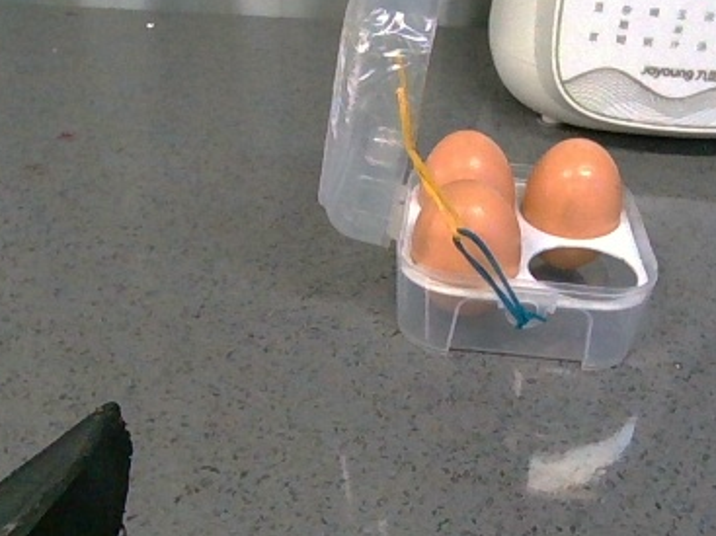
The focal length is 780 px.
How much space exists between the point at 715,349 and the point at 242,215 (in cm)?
23.1

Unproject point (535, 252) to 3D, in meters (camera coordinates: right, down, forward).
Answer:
(0.072, -0.006, 0.313)

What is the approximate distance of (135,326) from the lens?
319mm

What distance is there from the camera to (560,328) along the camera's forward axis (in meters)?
0.295

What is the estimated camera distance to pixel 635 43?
0.437 metres

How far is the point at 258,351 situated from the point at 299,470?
0.064 m

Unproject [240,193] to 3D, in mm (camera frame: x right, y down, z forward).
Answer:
(-63, -40, 421)

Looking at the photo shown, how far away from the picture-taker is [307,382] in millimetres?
293

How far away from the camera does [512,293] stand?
11.25 inches

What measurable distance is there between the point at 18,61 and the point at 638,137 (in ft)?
1.505

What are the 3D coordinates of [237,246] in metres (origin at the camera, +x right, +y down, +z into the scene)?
(-0.058, -0.010, 0.374)

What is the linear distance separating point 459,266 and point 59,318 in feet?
0.542

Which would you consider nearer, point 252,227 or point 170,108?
point 252,227

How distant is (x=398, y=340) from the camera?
0.316 metres

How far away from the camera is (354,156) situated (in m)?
0.273

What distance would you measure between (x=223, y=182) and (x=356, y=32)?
0.661ft

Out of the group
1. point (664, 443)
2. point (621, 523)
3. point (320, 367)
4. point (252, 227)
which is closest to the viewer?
point (621, 523)

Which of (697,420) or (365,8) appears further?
(697,420)

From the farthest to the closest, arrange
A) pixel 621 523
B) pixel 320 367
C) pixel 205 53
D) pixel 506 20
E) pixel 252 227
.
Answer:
1. pixel 205 53
2. pixel 506 20
3. pixel 252 227
4. pixel 320 367
5. pixel 621 523

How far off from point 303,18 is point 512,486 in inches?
22.55

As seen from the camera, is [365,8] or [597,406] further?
[597,406]

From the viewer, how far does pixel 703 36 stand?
43.1 cm

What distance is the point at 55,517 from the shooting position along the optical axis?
0.080m
